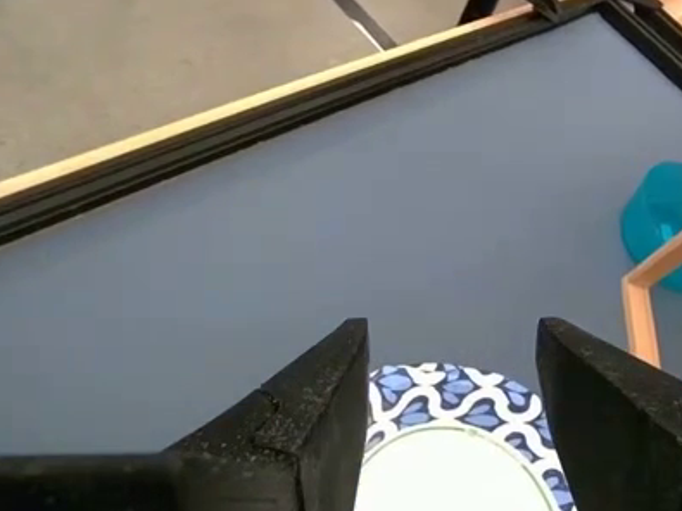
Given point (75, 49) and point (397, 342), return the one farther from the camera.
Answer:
point (75, 49)
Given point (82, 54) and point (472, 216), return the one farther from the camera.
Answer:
point (82, 54)
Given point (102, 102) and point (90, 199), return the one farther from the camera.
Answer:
point (102, 102)
